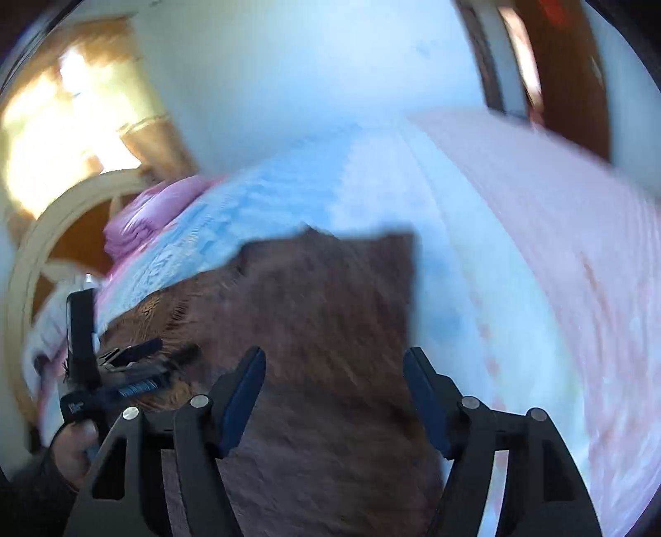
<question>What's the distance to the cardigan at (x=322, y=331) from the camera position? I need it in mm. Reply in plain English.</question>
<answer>218 millimeters, roughly.</answer>
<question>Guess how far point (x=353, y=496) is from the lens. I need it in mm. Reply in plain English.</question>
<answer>115 millimeters.</answer>
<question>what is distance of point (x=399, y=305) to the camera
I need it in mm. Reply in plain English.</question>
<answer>Depth: 205 millimeters.</answer>
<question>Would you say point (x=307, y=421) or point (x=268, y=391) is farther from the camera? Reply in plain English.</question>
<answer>Probably point (x=268, y=391).</answer>
